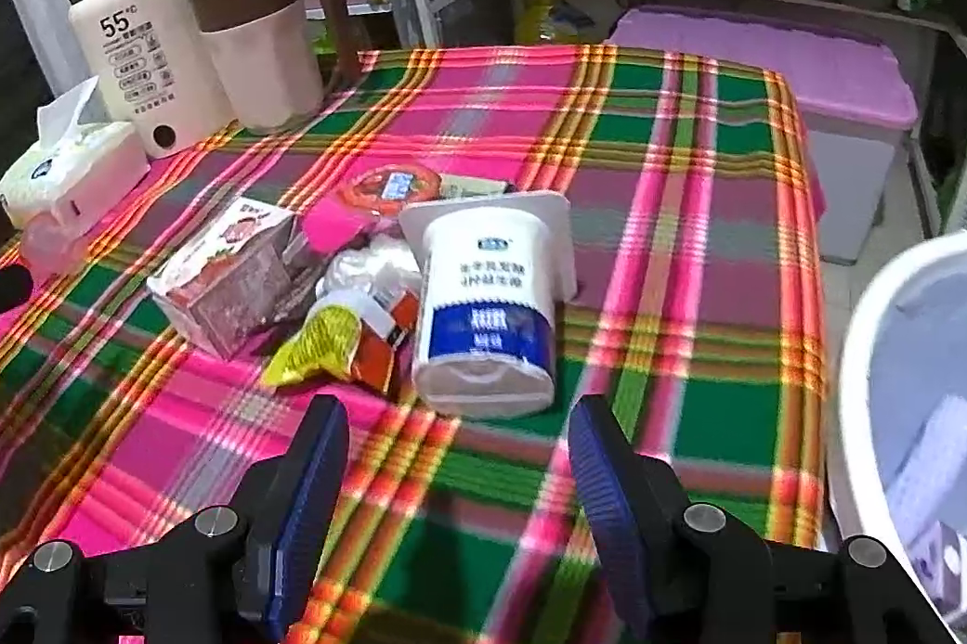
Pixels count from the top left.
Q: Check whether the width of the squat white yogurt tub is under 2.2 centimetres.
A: No
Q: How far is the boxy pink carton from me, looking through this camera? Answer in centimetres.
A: Around 24 centimetres
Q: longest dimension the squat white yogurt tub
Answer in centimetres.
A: Around 8 centimetres
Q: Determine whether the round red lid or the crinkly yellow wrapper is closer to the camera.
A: The crinkly yellow wrapper
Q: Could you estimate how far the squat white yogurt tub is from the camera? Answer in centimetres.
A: Around 18 centimetres
